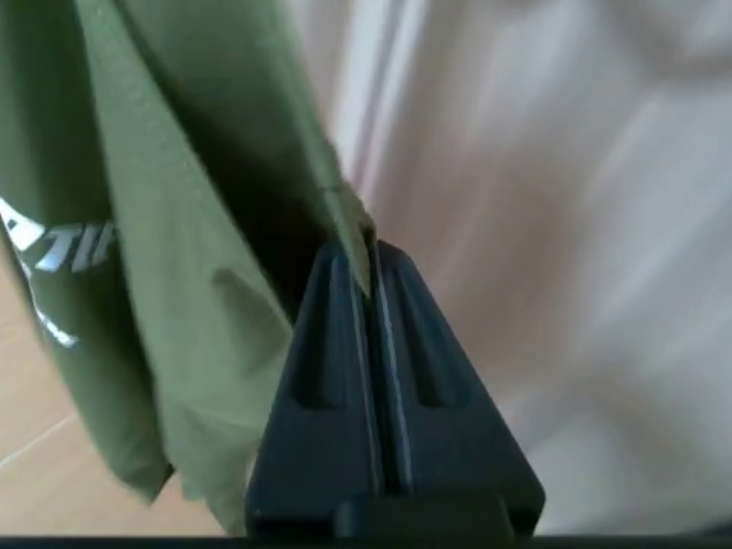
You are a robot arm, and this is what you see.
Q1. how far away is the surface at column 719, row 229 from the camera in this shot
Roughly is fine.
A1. 31 cm

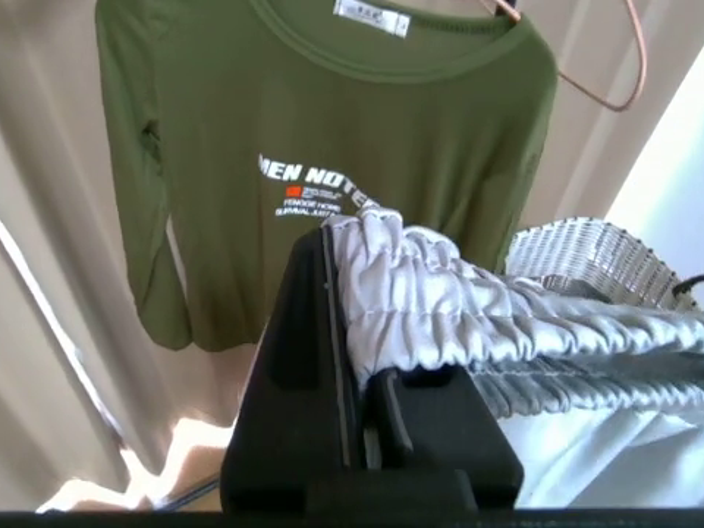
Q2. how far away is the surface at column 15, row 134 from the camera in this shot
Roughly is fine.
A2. 49 cm

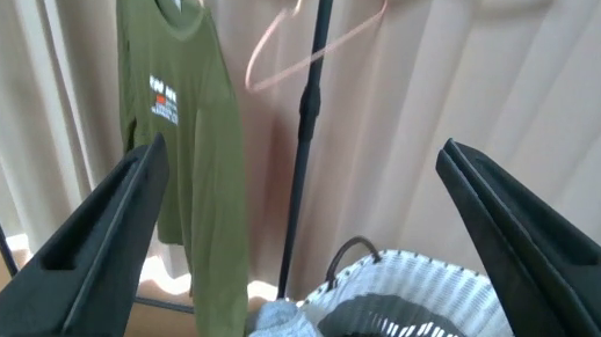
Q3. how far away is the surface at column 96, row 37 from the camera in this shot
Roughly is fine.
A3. 79 cm

